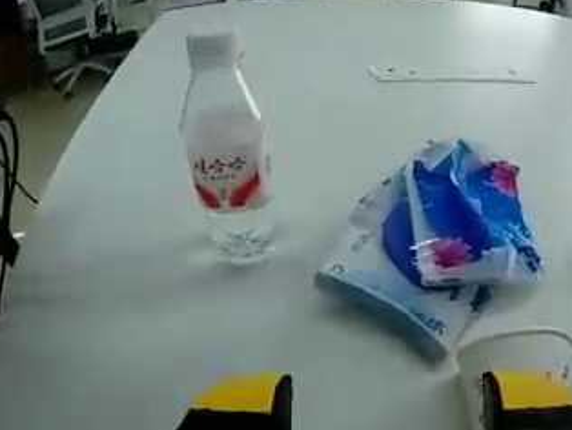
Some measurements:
1. Is the spot at (259, 19) out past 50 cm from the camera?
yes
2. which of the spot at (268, 59) and the spot at (88, 4) does the camera see from farther away
spot at (88, 4)
3. What's the distance from my viewpoint to the spot at (430, 356) in centimetres? Number only.
22.8
4. How much distance separates the camera from the spot at (183, 172) in centimetres? Number only.
39.4
5. From the camera, how far is the spot at (401, 153) in centimetres? Number only.
38.9
6. The spot at (492, 257) — depth in centimetres? Number only.
22.9
